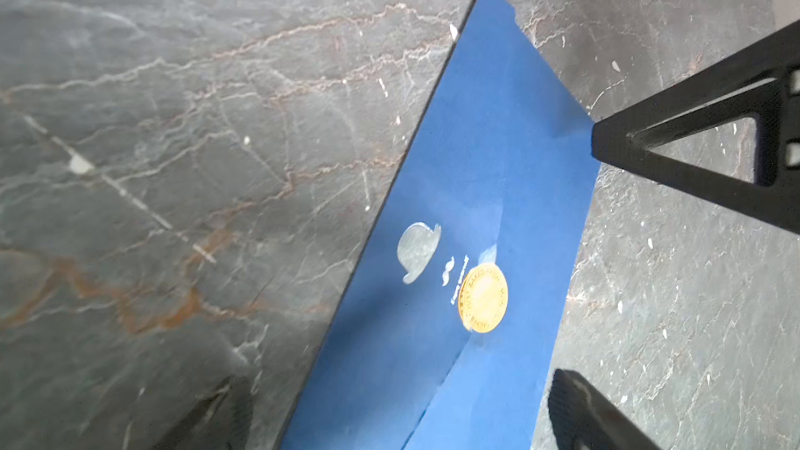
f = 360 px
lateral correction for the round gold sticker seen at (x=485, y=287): right
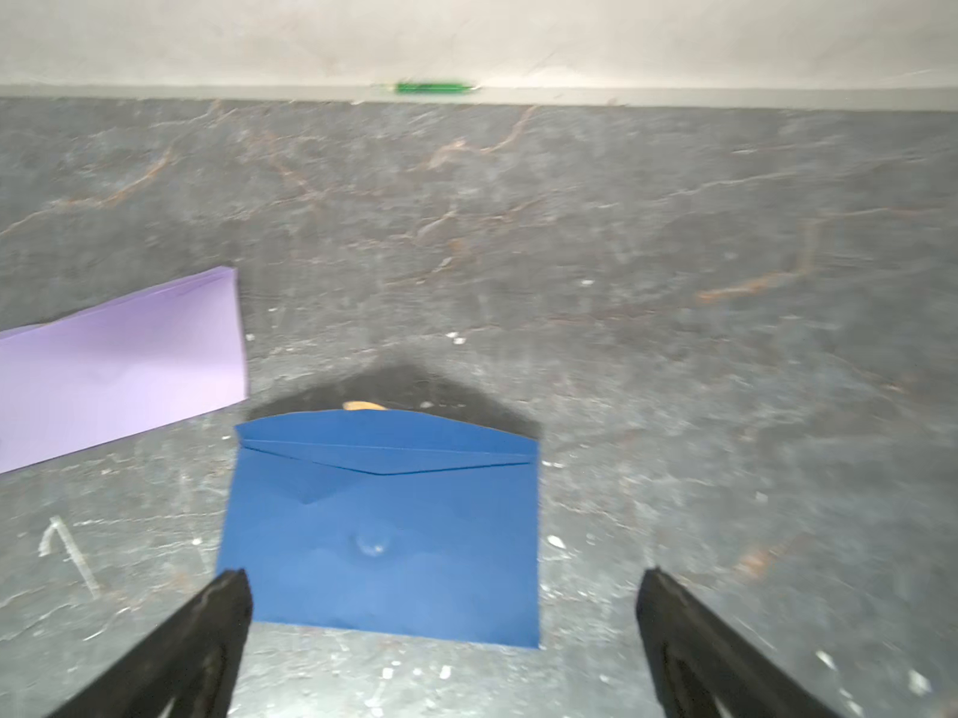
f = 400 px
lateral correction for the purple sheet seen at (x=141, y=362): left
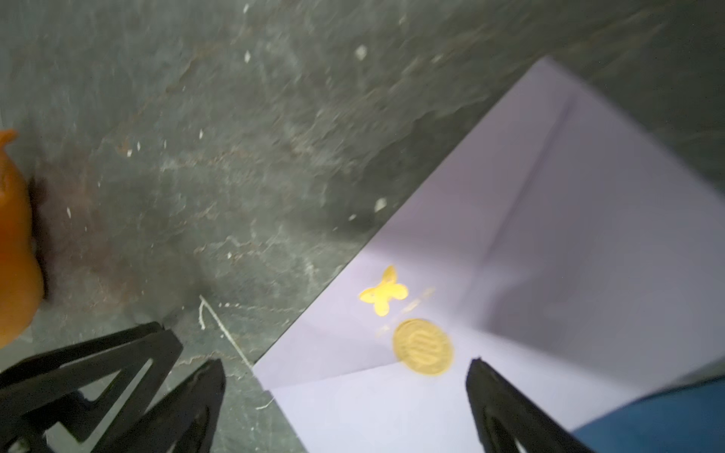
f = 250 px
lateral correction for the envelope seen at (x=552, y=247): right
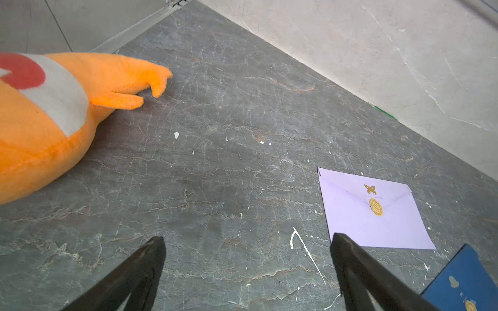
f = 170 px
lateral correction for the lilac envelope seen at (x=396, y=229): right
